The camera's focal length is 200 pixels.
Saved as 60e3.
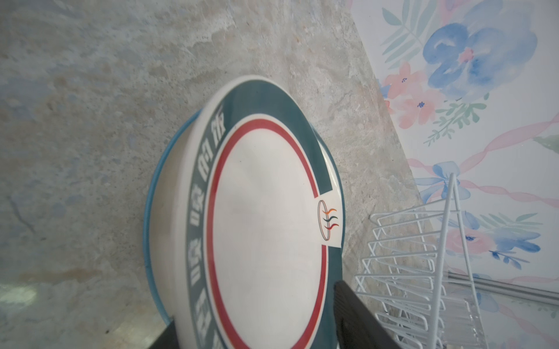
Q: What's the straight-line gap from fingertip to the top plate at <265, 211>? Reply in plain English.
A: About 6.4 centimeters from the top plate at <265, 211>.
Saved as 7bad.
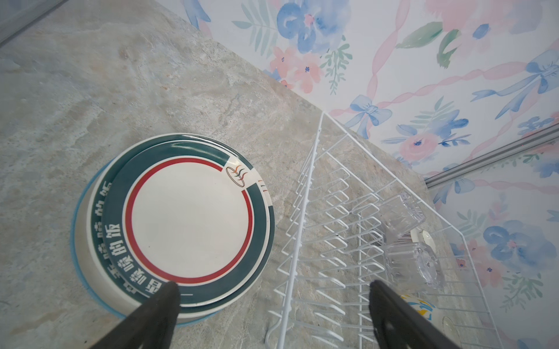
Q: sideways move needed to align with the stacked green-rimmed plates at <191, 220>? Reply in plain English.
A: It's 10.5 centimeters to the left.
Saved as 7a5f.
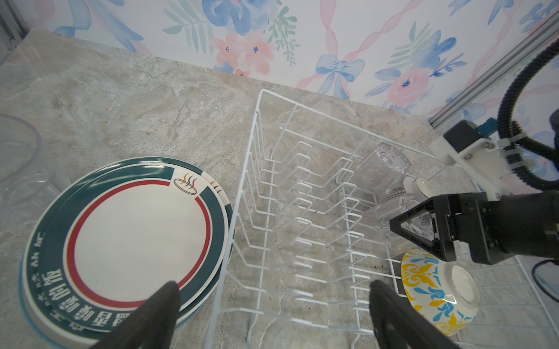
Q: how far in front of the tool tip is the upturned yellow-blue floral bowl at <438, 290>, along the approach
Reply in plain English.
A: 12.4 centimeters forward.
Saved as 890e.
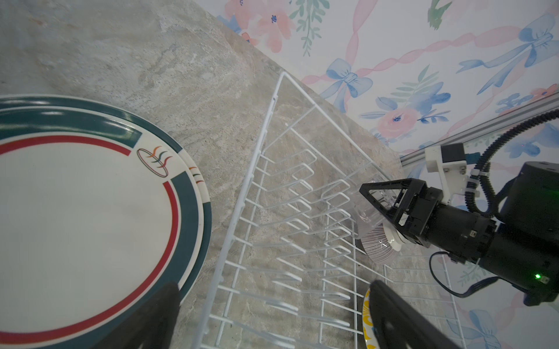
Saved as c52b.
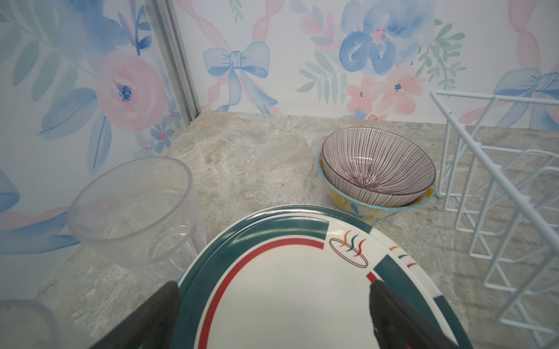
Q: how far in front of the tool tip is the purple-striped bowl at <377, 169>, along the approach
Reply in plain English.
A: 17.4 centimeters or so.
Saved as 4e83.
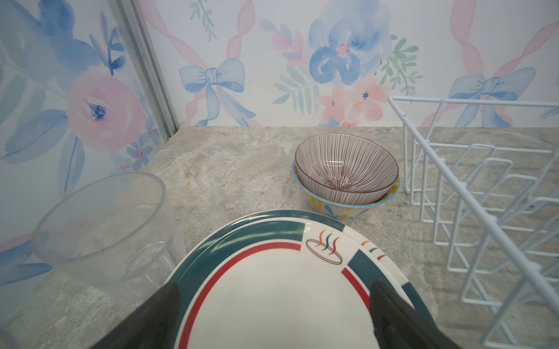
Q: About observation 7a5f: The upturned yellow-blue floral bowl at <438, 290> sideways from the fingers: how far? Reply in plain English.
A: It comes to 24.5 centimeters to the right.
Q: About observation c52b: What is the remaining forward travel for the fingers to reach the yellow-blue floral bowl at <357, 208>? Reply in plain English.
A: 10.2 centimeters more.
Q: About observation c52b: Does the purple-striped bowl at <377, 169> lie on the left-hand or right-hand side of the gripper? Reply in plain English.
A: Right!
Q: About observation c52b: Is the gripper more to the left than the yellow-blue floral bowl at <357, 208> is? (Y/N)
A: Y
